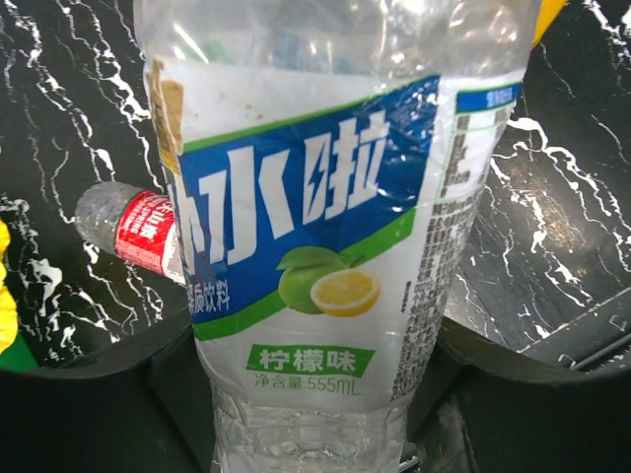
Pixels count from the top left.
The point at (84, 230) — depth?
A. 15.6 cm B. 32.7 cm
B. 32.7 cm
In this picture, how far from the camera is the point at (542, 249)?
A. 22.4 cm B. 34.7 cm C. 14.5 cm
B. 34.7 cm
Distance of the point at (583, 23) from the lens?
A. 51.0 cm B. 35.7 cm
B. 35.7 cm
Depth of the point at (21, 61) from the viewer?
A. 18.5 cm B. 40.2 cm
B. 40.2 cm
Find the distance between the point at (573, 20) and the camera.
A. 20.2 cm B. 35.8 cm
B. 35.8 cm
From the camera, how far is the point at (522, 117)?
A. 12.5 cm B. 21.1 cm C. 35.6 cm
C. 35.6 cm
